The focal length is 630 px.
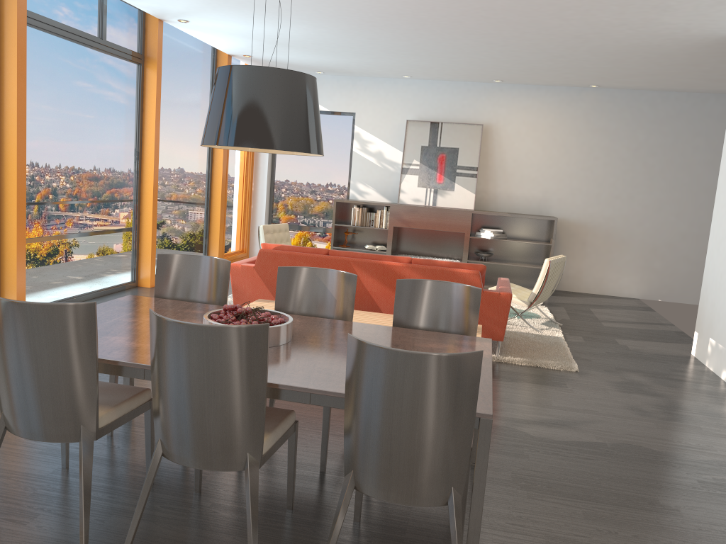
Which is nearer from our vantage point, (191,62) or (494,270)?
(191,62)

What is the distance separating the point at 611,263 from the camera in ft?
32.1

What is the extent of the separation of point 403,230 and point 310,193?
194 cm

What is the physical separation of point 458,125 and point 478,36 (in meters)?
3.01

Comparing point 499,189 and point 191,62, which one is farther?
point 499,189

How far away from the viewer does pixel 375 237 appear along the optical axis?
10.3m

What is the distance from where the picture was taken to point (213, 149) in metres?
9.33

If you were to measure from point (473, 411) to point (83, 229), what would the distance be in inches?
220

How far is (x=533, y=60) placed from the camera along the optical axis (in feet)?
25.9

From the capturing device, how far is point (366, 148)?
10.3 meters

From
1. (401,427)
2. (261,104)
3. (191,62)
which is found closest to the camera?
(401,427)

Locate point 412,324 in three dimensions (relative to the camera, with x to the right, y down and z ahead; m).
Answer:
(0.28, 0.33, 3.59)

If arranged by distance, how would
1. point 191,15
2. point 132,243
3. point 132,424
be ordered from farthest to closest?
point 132,243
point 191,15
point 132,424

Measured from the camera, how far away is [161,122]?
789cm

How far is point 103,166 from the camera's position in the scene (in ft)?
22.3

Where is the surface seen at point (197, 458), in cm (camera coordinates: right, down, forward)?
(-62, 72, 235)

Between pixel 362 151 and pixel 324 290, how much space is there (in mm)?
6936

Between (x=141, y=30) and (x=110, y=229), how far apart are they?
233 cm

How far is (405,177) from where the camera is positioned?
9963mm

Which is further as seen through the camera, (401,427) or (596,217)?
(596,217)

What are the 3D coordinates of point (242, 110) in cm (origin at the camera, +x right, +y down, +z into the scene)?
(-51, -66, 265)

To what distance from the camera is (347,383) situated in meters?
2.25

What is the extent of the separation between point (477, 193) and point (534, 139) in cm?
121
